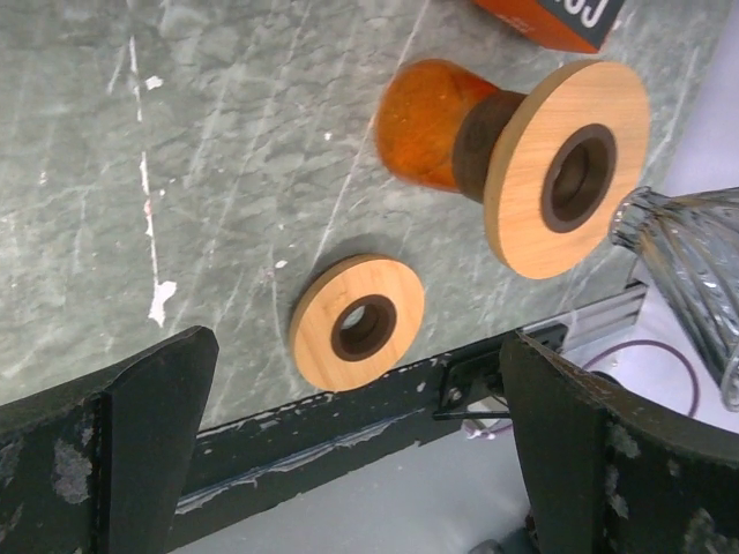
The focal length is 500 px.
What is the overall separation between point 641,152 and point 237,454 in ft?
1.226

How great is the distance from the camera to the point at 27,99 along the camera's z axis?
0.786 ft

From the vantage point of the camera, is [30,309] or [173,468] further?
[30,309]

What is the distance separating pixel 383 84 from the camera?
34.1 centimetres

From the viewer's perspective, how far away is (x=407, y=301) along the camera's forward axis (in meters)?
0.412

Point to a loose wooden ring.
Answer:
[321, 335]

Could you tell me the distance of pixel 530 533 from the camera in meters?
0.869

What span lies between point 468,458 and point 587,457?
1.983 ft

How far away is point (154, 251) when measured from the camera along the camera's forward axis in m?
0.305

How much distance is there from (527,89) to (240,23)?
24.8 centimetres

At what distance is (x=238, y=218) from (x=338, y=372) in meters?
0.151

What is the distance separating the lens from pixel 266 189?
0.328 metres

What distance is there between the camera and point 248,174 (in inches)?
12.46

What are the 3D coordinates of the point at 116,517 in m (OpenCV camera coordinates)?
(-0.048, 0.046, 0.094)

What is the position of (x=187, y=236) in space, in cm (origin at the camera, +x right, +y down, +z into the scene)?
(-11.4, -2.6, 31.3)

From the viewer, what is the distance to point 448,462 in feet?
2.046

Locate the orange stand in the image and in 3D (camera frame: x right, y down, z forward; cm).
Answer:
(569, 104), at (9.7, -8.3, 23.9)

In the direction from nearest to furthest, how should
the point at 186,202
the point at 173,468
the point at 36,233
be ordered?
the point at 173,468 < the point at 36,233 < the point at 186,202

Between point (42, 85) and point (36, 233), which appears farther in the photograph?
point (36, 233)
